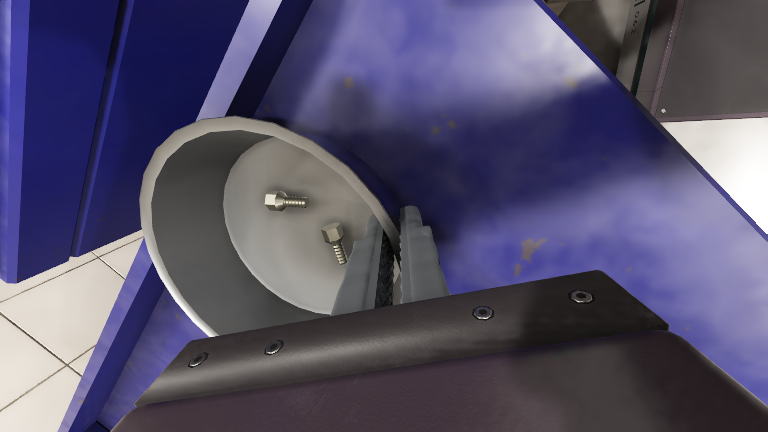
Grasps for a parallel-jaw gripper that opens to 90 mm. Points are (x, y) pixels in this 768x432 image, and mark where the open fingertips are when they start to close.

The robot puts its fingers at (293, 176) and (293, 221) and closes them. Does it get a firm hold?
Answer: Yes

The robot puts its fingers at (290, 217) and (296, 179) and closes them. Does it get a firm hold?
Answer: Yes

